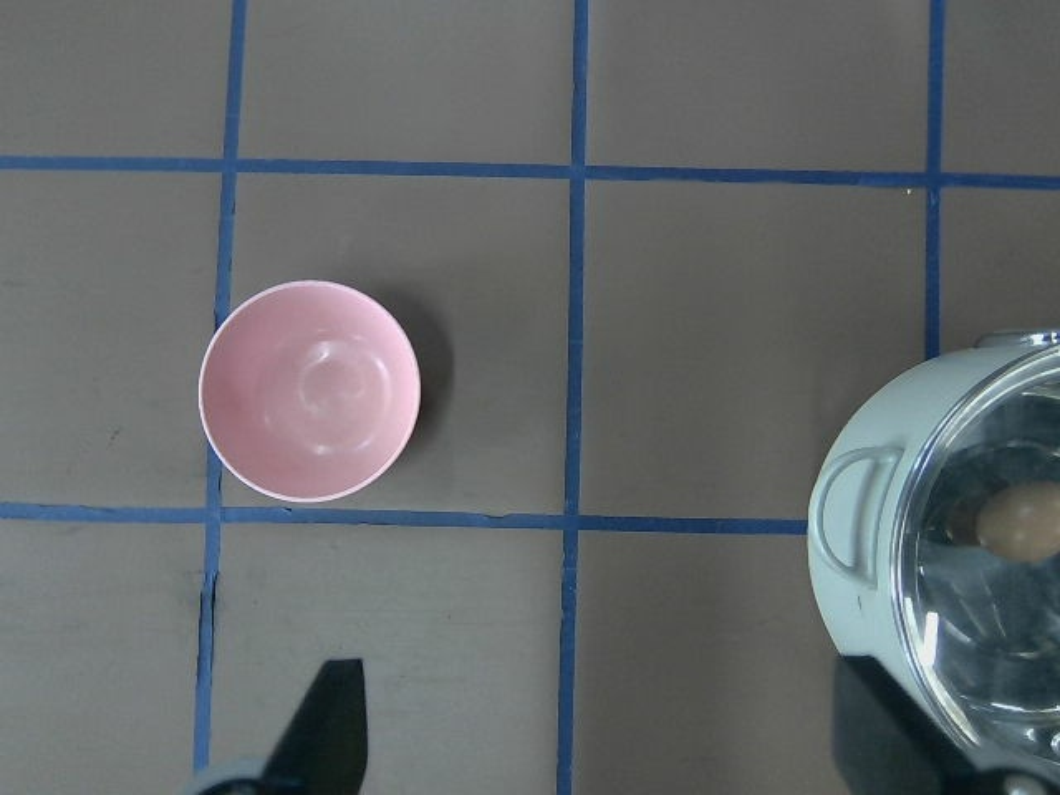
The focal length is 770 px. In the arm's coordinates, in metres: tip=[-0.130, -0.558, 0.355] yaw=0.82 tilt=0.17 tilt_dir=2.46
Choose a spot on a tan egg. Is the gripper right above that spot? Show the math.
Tan egg: at (1017, 522)
Where the gripper would land: (560, 521)
Offset right in the image ~ 0.263 m
Offset up in the image ~ 0.004 m
Image right, in the arm's axes = (cos(yaw), sin(yaw)) = (cos(0.82), sin(0.82)) = (0.682, 0.731)
Image up, in the arm's axes = (-sin(yaw), cos(yaw)) = (-0.731, 0.682)
Move = offset right * image right + offset up * image up = 0.263 * (0.682, 0.731) + 0.004 * (-0.731, 0.682) = (0.176, 0.195) m
New position = tip + move = (-0.130, -0.558) + (0.176, 0.195) = (0.046, -0.363) m
Distance to move = sqrt(0.176**2 + 0.195**2) = 0.263 m
Lined up (within 0.02 m)? 0.263 >= 0.02, so no
